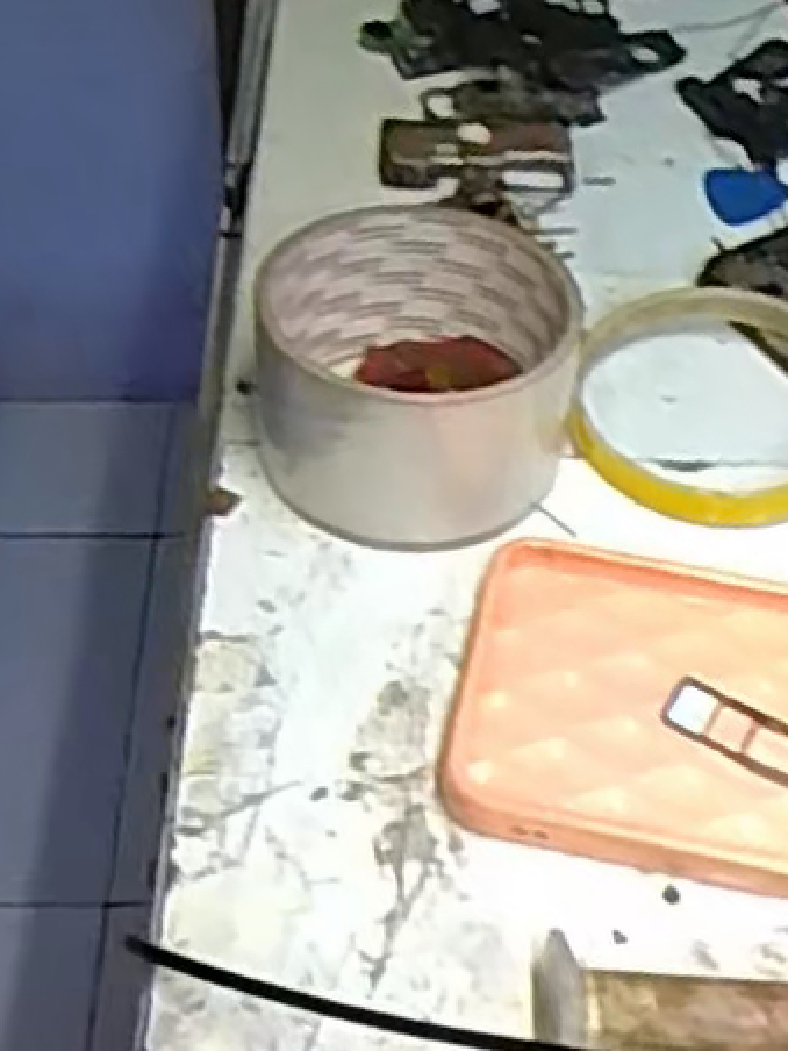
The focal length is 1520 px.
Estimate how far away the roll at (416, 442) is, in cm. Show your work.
Edges: (416, 203), (416, 549)
Physical size ≈ 9.0 cm
Size in the image = 549 − 203 = 346 px
Depth = focal length × physical size ÷ size in the image = 1520 × 9.0 ÷ 346 = 39.5 cm
